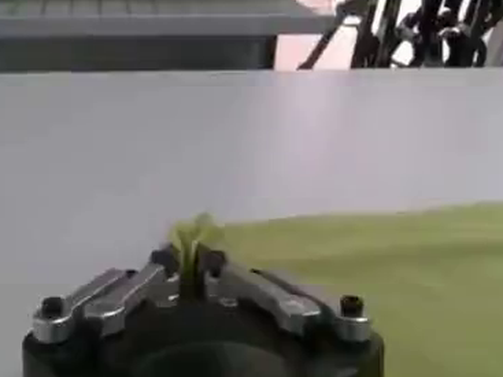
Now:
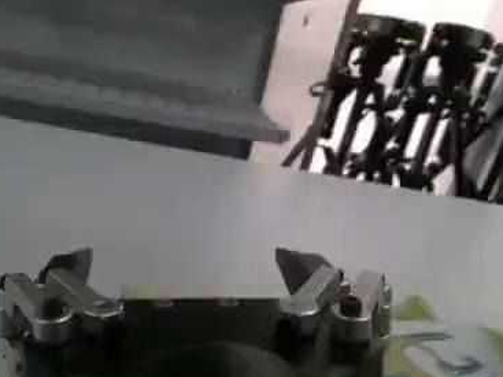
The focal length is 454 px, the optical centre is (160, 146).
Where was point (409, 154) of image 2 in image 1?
[461, 16]
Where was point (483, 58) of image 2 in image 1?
out of view
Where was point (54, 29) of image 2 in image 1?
out of view
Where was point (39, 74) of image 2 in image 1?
[21, 1]
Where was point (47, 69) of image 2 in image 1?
out of view
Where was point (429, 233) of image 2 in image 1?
out of view
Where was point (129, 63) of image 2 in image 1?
out of view
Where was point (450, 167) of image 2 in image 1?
out of view
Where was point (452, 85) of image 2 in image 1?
out of view
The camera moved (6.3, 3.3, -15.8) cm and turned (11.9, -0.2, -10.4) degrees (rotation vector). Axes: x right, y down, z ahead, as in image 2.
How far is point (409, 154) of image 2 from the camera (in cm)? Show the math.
Same point in image 1: (461, 16)
Lens distortion: small
Corrected for the turn = (461, 16) rotated by (-11.9, 0.2, 10.4) degrees = (466, 168)
Shift in x = 466 - 409 = 57 px
Pixels from centre = 466 - 160 = 306 px
Depth = (focal length * move right - pixels from centre * move ahead) / shift = (454 * 6.3 - 306 * (-15.8)) / 57 = (2860.2 - (-4834.8)) / 57 = 7695 / 57 = 135.0 cm
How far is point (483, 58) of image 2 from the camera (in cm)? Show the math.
Same point in image 1: out of view, so can't triangulate
Depth by eye: about 131.7 cm
